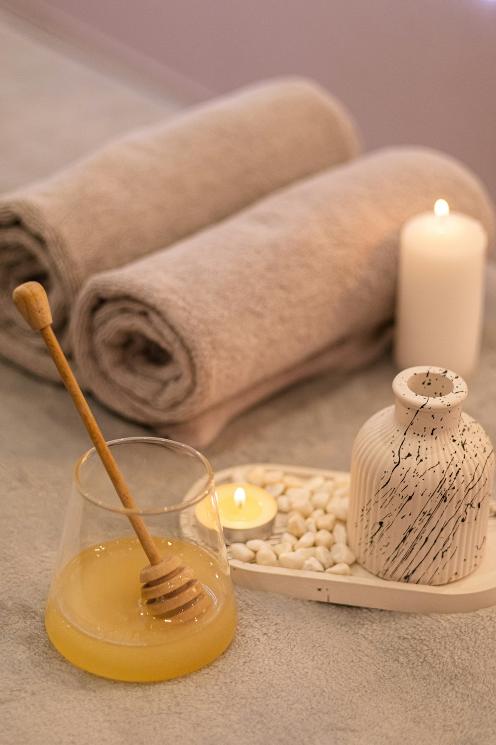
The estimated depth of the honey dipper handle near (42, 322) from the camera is 52 centimeters.
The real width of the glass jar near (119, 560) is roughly 7 centimeters.
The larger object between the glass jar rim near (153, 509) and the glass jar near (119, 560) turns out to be the glass jar.
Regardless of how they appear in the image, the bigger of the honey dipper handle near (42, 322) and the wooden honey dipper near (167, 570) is the wooden honey dipper.
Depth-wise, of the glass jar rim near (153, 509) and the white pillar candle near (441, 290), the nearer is the glass jar rim.
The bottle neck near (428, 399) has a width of 3 centimeters.
